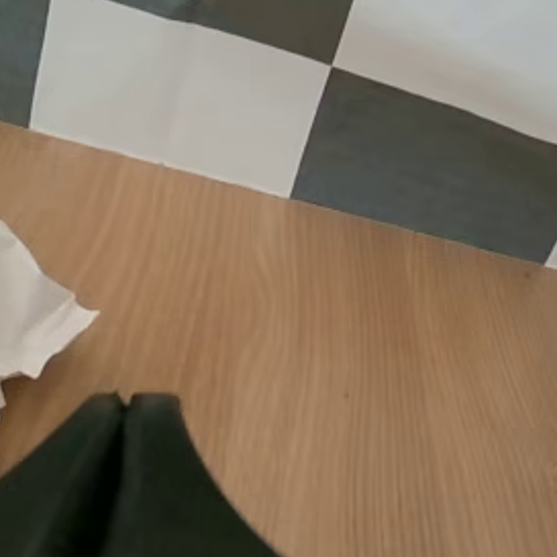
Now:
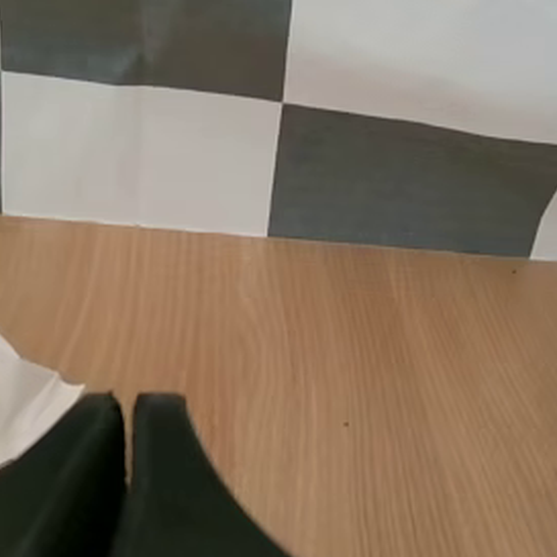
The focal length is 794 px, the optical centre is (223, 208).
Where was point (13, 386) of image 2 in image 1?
[30, 300]
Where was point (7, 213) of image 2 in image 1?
[33, 128]
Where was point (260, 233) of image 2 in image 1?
[283, 193]
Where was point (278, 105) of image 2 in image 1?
[327, 67]
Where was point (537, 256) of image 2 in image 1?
[552, 264]
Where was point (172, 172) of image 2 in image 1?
[207, 117]
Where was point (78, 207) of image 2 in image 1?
[106, 135]
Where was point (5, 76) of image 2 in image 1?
out of view
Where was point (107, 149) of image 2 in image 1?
[146, 82]
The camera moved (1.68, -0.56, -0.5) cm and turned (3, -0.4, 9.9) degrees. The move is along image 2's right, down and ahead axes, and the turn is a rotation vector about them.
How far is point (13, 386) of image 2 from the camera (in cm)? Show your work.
Same point in image 1: (30, 300)
Lens distortion: small
With the camera's turn undone = (30, 300) rotated by (-3, 0.4, -9.9) degrees = (57, 374)
Shift in x = 57 - 13 = 44 px
Pixels from centre = 57 - 223 = -166 px
Depth = (focal length · move right - pixels from centre · move ahead) / shift = (794 · 1.68 - (-166) · (-0.5)) / 44 = (1333.92 - 83) / 44 = 1250.92 / 44 = 28.4 cm
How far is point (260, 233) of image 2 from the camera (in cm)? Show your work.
Same point in image 1: (283, 193)
Lens distortion: small
With the camera's turn undone = (283, 193) rotated by (-3, 0.4, -9.9) degrees = (289, 224)
Shift in x = 289 - 260 = 29 px
Pixels from centre = 289 - 223 = 66 px
Depth = (focal length · move right - pixels from centre · move ahead) / shift = (794 · 1.68 - 66 · (-0.5)) / 29 = (1333.92 - (-33)) / 29 = 1366.92 / 29 = 47.1 cm
